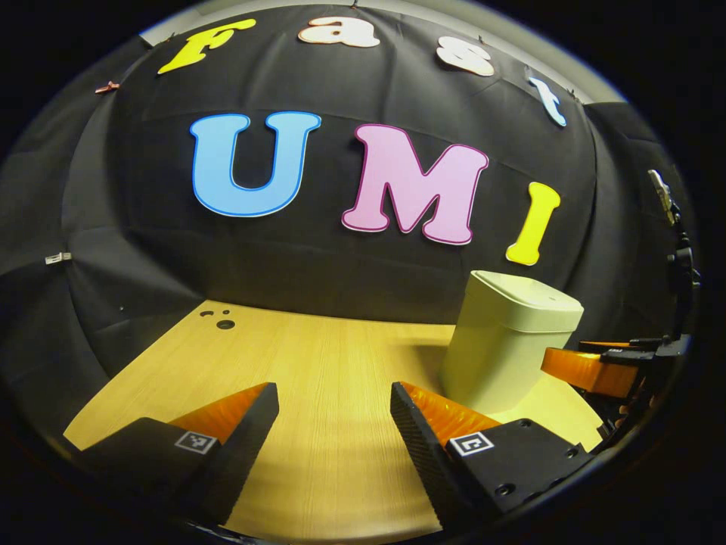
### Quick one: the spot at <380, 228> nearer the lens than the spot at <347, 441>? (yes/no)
No.

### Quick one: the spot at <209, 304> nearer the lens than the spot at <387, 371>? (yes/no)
No.

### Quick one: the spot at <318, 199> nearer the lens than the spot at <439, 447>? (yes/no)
No.

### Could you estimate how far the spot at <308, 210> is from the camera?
Maybe 0.559 meters.

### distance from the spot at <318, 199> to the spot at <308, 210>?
0.039 meters or so.

